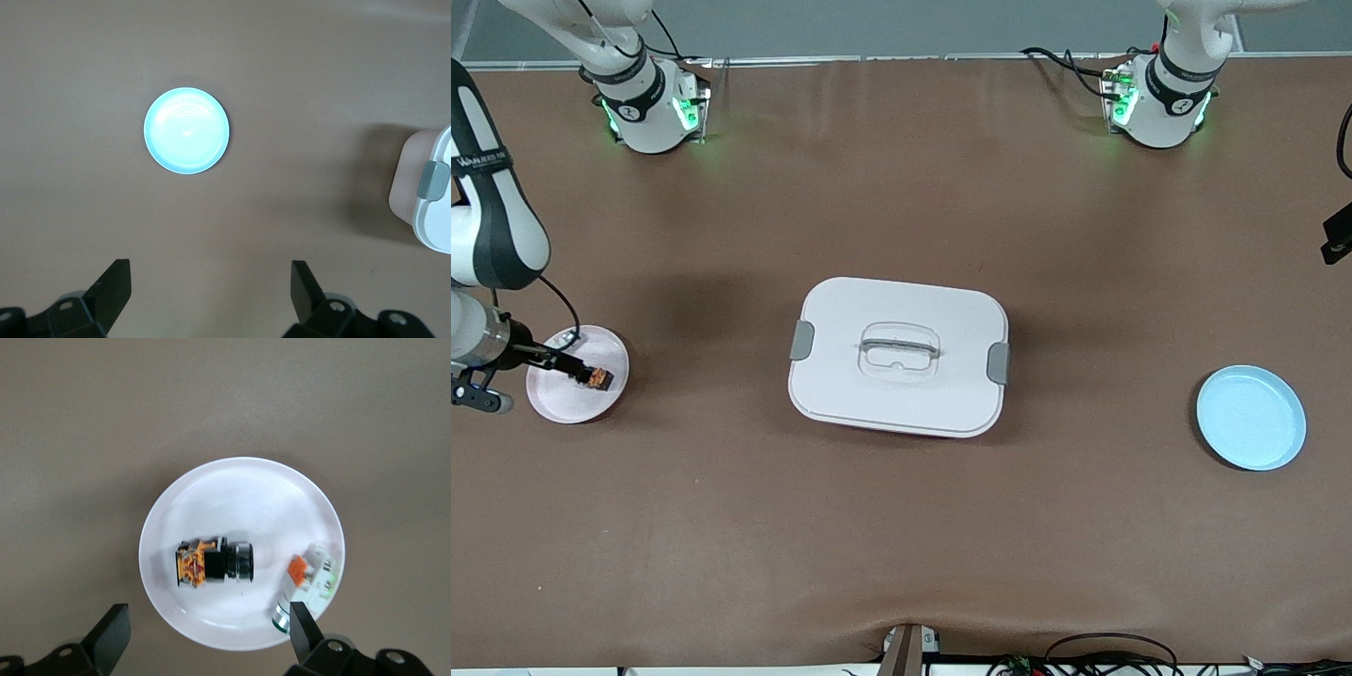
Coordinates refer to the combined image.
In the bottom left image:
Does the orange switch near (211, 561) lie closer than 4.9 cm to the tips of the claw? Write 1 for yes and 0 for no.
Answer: 0
